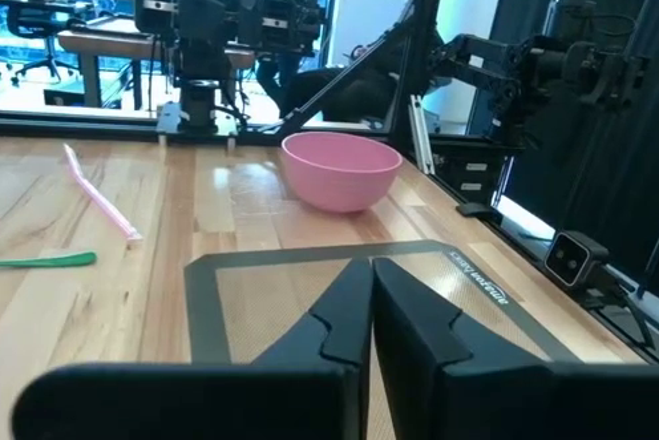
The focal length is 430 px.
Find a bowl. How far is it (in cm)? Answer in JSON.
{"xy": [335, 182], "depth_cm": 50.2}
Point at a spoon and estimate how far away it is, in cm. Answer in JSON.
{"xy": [89, 258], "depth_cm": 39.7}
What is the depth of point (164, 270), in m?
0.398
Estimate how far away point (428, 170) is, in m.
0.753
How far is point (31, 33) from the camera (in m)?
3.775
